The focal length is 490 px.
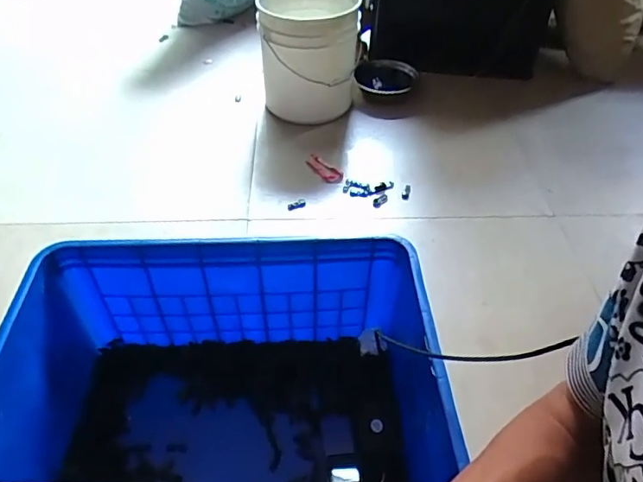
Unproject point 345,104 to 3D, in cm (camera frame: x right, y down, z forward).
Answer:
(7.7, -44.4, 158.9)

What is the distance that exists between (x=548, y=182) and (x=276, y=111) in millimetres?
890

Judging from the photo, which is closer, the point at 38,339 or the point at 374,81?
the point at 38,339

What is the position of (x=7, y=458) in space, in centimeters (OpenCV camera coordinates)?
(-44.6, 30.8, 71.4)

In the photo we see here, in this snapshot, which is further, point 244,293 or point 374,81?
point 374,81

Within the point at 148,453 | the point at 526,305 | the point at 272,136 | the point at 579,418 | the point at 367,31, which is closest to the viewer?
the point at 579,418

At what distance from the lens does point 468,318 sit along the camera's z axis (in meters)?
1.070

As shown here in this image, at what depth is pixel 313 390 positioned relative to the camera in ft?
3.063

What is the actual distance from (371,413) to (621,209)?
2.834 ft

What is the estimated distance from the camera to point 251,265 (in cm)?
83.1

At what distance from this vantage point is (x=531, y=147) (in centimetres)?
146.7

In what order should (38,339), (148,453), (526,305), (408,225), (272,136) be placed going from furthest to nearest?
(272,136) > (408,225) > (526,305) > (148,453) > (38,339)

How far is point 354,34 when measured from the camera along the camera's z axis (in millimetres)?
1410

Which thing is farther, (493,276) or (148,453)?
(493,276)

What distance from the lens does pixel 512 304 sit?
3.532ft

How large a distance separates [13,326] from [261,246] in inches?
15.02

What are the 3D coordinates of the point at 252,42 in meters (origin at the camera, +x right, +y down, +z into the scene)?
(-0.285, -0.823, 2.003)

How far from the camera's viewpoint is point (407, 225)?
4.209ft

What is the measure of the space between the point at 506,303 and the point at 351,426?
44.8 centimetres

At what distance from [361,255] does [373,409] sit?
28.1 cm

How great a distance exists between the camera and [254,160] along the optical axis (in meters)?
1.446

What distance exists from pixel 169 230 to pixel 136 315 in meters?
0.429

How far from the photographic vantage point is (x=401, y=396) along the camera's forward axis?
34.72 inches
